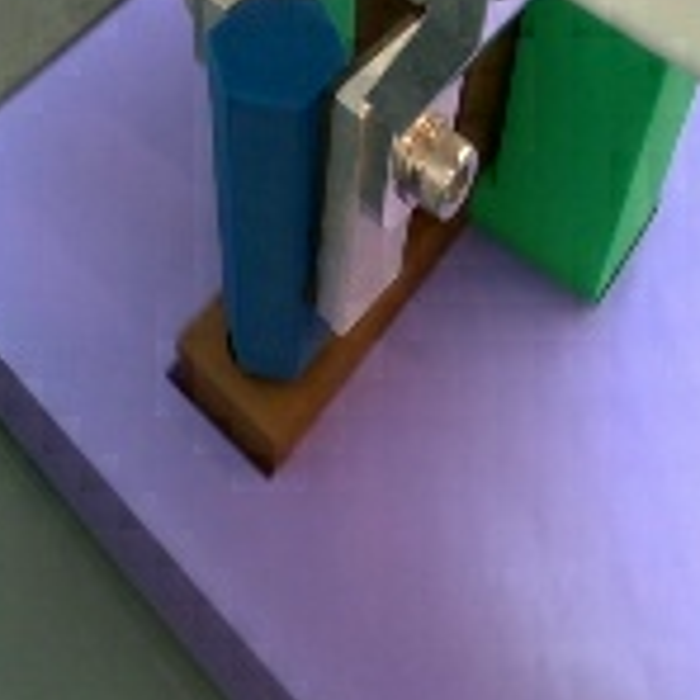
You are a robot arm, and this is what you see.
| the lavender board seen at (465, 673) range from camera (meters) | 0.14 |
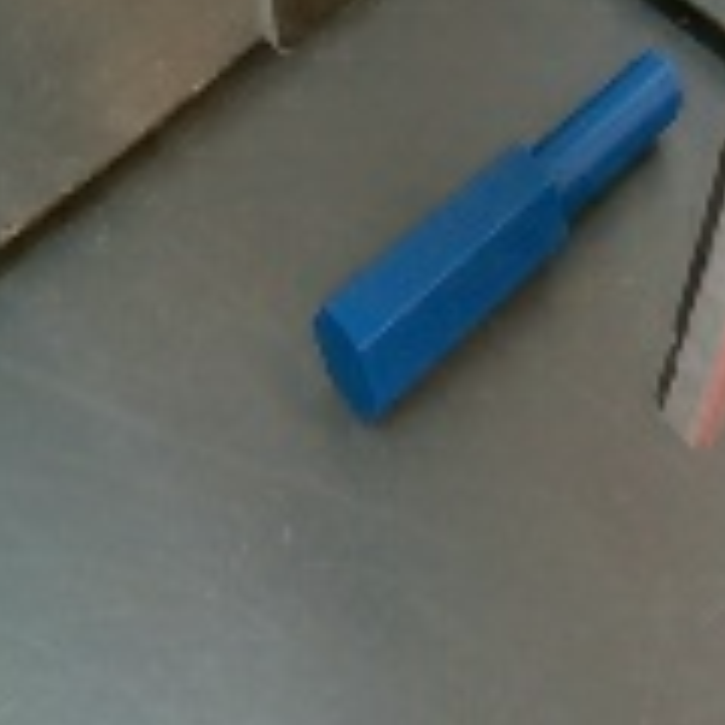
| point (564, 576) range from camera (meters) | 0.18 |
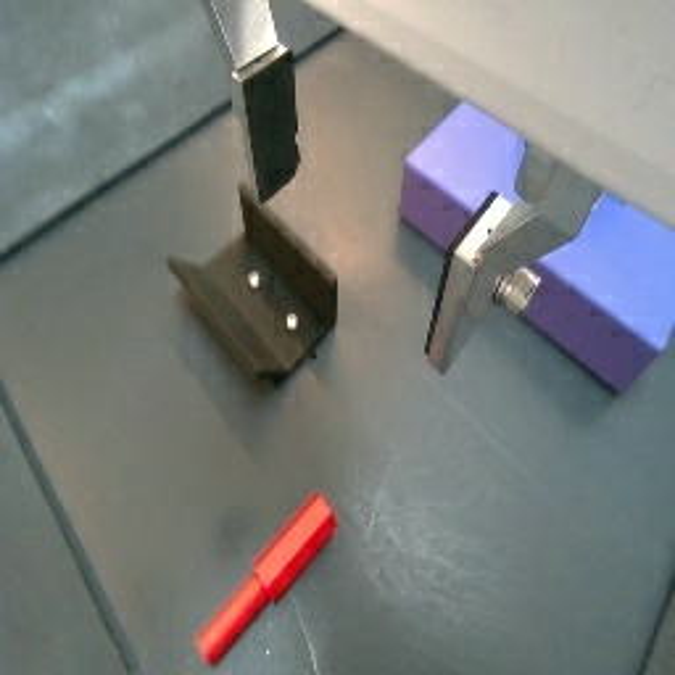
| the dark fixture seen at (259, 296) range from camera (meters) | 0.37 |
